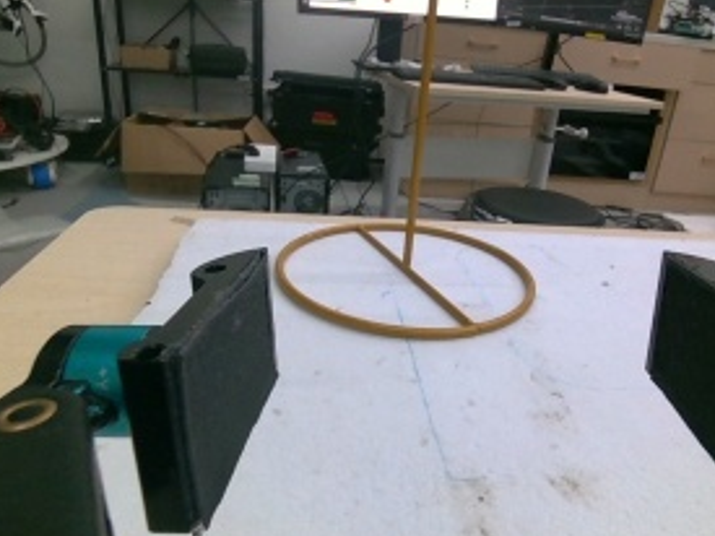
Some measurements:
- Depth-wise, the spot at pixel column 666, row 529 or the spot at pixel column 227, row 66: which comes first?
- the spot at pixel column 666, row 529
- please estimate depth for the spot at pixel column 297, row 141
- 2.70 meters
- How much is the distance from the spot at pixel column 666, row 529 to the spot at pixel column 149, row 160?
- 2.55 meters
- Where along the depth axis is the spot at pixel column 562, row 147, counting from the camera?
- 2.74 meters
